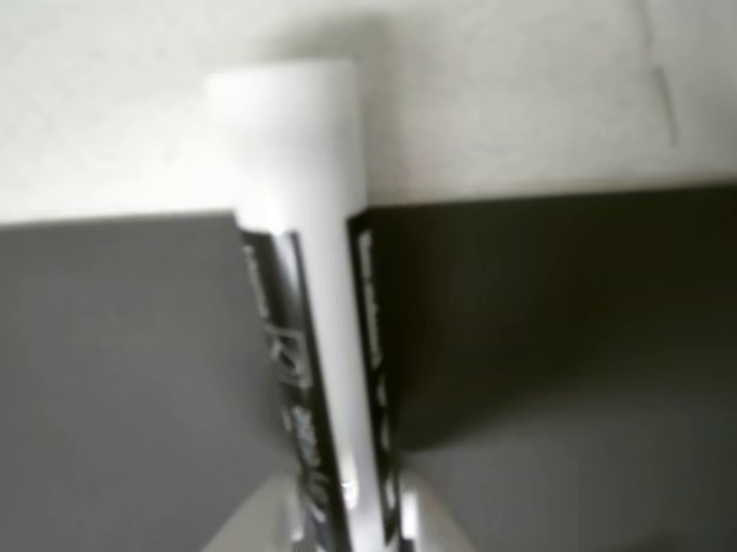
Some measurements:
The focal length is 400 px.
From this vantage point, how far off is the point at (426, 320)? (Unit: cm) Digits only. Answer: 8.1
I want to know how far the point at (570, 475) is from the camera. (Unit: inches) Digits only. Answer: 3.9
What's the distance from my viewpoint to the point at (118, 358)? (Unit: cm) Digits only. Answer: 8.3
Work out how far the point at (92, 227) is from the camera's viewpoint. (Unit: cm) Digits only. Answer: 7.1
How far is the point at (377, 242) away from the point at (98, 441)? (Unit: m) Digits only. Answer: 0.080
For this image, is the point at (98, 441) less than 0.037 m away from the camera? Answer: no
